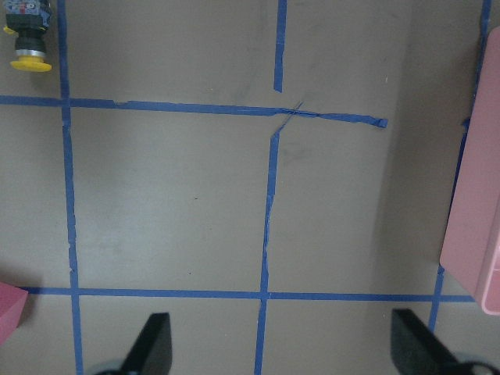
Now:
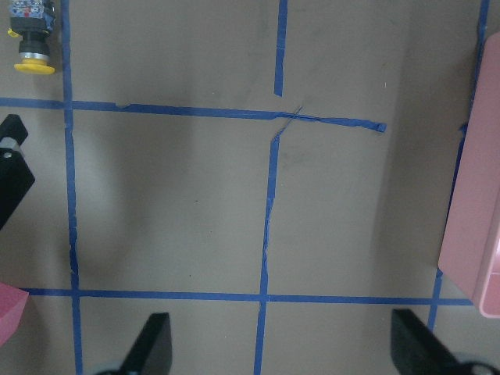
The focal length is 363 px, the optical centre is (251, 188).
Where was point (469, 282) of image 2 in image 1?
[471, 279]
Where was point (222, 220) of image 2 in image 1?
[222, 218]
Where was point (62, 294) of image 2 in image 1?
[62, 293]
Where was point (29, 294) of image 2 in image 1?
[28, 292]
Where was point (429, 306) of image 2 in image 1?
[430, 303]
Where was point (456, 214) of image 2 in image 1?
[458, 210]
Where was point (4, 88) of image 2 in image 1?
[0, 86]
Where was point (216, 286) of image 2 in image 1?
[216, 284]
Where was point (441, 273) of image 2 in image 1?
[442, 270]
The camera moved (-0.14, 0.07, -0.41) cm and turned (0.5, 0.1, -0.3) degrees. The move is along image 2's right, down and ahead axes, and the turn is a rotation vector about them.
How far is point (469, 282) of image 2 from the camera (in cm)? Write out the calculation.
Same point in image 1: (471, 279)
Lens distortion: small
Corrected for the turn = (471, 279) rotated by (-0.5, -0.1, 0.3) degrees = (470, 283)
Parallax in x = 470 − 469 = 1 px, too small to triangulate
Depth by eye ≈ 40.9 cm
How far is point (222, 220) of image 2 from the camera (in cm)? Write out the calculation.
Same point in image 1: (222, 218)
Lens distortion: small
Corrected for the turn = (222, 218) rotated by (-0.5, -0.1, 0.3) degrees = (221, 221)
Parallax in x = 221 − 222 = -1 px, too small to triangulate
Depth by eye ≈ 45.5 cm
